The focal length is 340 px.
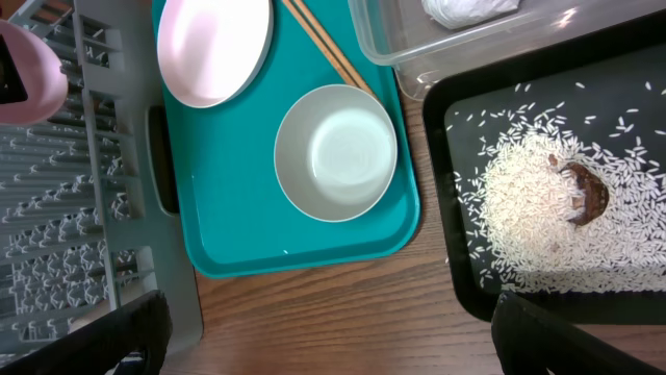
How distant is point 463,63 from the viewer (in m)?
0.244

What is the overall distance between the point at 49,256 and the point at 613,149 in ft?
2.492

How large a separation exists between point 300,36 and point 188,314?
0.362 metres

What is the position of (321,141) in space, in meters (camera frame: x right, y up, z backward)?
(-0.009, 0.047, -0.350)

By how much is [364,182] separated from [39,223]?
1.998 ft

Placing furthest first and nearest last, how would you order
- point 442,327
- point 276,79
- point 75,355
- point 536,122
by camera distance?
point 276,79 → point 442,327 → point 536,122 → point 75,355

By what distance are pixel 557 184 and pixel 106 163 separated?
0.453 metres

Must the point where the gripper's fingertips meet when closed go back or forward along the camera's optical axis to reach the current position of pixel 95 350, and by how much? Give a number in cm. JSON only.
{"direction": "back", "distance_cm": 2.8}

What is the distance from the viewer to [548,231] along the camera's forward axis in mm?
257

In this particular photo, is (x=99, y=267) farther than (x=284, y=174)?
Yes

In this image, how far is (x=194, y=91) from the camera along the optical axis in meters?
0.423

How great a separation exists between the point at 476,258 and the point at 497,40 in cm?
17.1

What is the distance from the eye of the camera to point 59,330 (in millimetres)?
498

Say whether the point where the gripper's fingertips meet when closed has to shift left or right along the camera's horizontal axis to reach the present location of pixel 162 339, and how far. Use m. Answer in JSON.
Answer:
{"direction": "left", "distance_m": 0.046}

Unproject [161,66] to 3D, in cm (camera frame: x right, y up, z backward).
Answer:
(-21.9, 15.6, -43.7)

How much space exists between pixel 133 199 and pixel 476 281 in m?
0.387

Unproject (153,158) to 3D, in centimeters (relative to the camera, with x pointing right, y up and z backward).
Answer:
(-22.8, 3.5, -43.4)

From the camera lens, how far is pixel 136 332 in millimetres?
80

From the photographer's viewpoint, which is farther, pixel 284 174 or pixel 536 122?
pixel 284 174

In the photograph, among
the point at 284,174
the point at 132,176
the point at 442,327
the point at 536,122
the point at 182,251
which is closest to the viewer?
the point at 536,122

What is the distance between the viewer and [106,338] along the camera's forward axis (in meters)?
0.070

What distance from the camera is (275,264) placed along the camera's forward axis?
0.380 m

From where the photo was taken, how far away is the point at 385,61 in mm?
219

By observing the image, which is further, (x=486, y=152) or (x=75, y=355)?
(x=486, y=152)

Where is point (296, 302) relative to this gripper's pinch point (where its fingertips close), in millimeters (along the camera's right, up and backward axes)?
(-38, -95, -281)

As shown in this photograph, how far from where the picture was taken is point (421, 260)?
309 mm

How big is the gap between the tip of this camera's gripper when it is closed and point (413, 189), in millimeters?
220
